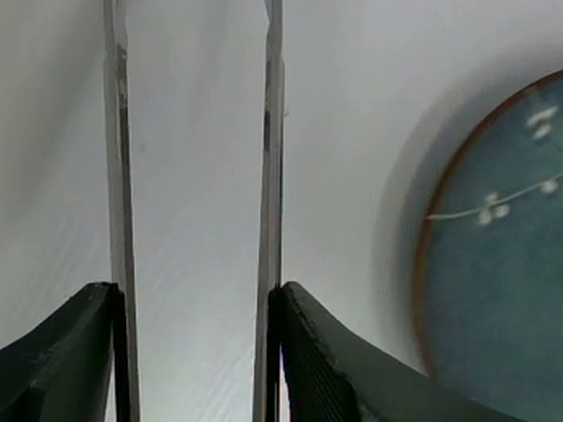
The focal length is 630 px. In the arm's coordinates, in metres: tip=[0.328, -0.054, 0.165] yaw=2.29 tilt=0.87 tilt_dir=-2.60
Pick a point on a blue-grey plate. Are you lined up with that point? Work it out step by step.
Blue-grey plate: pixel (555, 293)
Going straight down, the gripper lands at: (131, 254)
Offset right in the image ≈ 0.214 m
Offset up in the image ≈ -0.021 m
Image right, in the arm's axes = (cos(yaw), sin(yaw)) = (cos(2.29), sin(2.29)) = (-0.659, 0.752)
Image up, in the arm's axes = (-sin(yaw), cos(yaw)) = (-0.752, -0.659)
Move = offset right * image right + offset up * image up = 0.214 * (-0.659, 0.752) + (-0.021) * (-0.752, -0.659) = (-0.125, 0.175) m
New position = tip + move = (0.328, -0.054) + (-0.125, 0.175) = (0.203, 0.121) m
Distance to move = sqrt((-0.125)^2 + 0.175^2) = 0.215 m
Lined up (within 0.02 m)? 0.215 >= 0.02, so no
